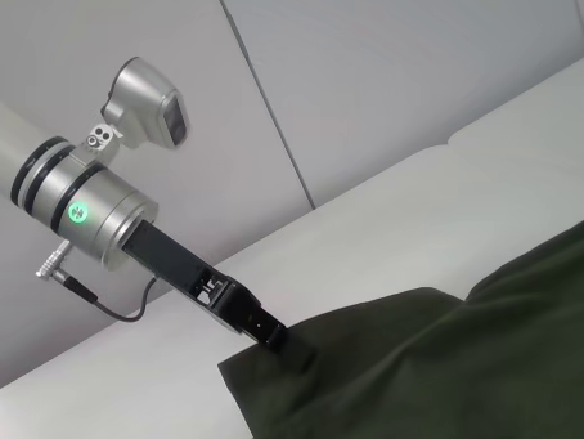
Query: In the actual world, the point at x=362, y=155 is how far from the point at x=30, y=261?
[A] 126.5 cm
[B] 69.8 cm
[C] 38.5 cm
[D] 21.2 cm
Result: [C]
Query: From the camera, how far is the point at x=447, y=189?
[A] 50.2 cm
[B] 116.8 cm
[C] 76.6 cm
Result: [C]
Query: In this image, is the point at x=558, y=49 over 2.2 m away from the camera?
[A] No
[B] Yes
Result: [A]
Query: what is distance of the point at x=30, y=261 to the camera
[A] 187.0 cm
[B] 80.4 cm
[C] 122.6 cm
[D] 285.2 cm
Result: [B]
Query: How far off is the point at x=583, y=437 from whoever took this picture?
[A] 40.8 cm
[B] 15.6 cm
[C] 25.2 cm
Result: [A]
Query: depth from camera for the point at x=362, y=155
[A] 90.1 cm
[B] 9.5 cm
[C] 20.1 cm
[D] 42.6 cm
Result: [A]
